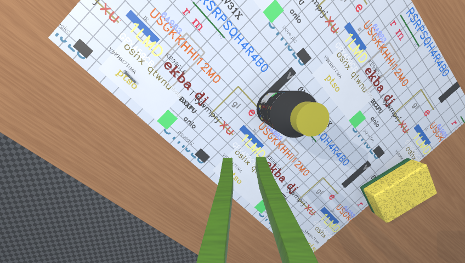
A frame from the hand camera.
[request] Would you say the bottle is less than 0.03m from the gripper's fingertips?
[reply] No.
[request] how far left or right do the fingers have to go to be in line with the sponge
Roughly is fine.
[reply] 0.25m to the right.
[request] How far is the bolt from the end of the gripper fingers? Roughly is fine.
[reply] 0.19m.
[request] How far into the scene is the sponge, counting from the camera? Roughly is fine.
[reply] 0.28m.
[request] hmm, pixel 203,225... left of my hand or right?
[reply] Left.
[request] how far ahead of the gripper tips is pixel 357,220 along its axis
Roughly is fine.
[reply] 0.07m.
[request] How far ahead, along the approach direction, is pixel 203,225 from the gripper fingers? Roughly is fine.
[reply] 0.06m.
